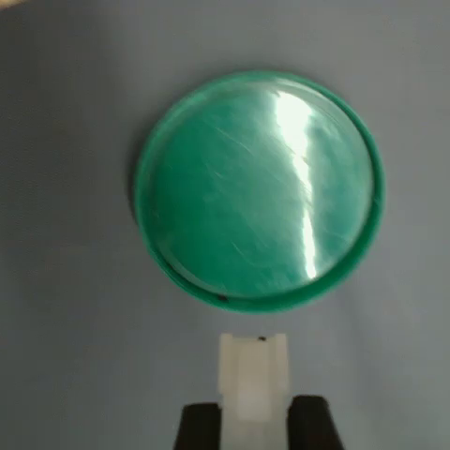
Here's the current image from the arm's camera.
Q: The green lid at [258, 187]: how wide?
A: Just about 8.6 cm.
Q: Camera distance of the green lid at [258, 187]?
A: That's 19.9 cm.
